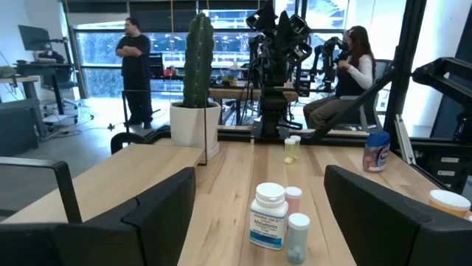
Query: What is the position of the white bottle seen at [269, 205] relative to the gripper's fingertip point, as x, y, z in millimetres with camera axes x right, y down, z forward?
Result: 31, 73, 203
